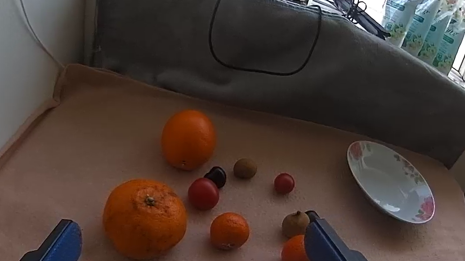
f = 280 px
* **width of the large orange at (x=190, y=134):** 63mm
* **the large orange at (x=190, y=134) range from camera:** 305mm
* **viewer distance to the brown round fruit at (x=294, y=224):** 263mm
